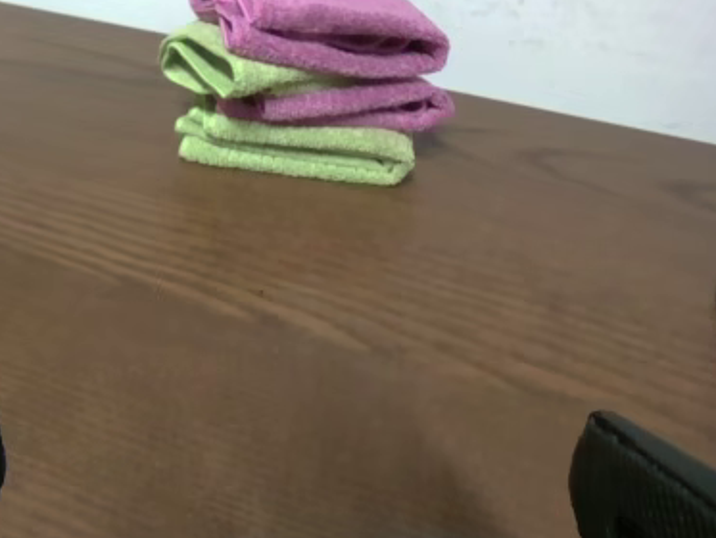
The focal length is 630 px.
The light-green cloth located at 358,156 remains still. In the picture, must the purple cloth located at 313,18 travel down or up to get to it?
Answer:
down
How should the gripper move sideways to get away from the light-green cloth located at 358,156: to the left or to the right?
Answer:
left
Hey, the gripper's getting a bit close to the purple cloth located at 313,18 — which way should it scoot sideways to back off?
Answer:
left
